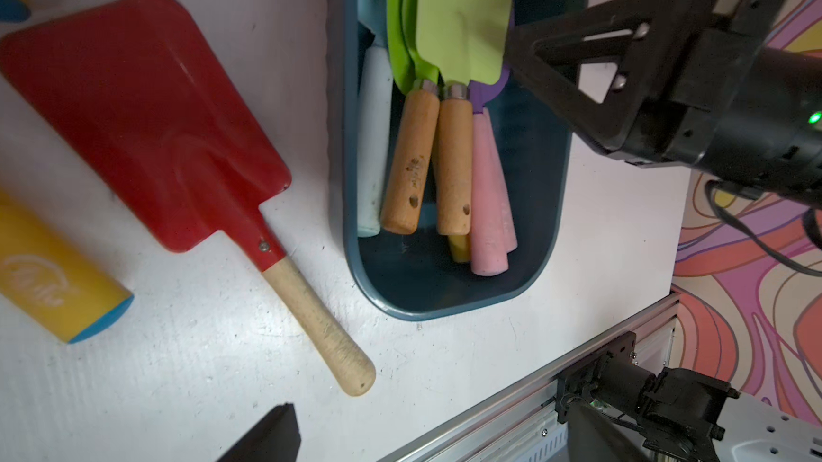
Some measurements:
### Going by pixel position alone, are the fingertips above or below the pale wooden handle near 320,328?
The fingertips appear below the pale wooden handle near 320,328 in the photo.

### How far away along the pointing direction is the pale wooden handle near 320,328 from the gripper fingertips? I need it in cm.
Still 7.9 cm.

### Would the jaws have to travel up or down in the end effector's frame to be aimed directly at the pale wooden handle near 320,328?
It's down in the gripper's frame.

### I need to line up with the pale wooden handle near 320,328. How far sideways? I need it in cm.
Estimate: 6.2 cm left.

